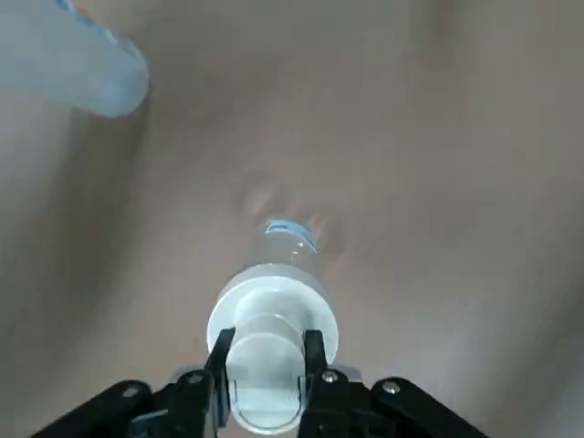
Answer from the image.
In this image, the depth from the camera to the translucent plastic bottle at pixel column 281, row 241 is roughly 23.6 cm.
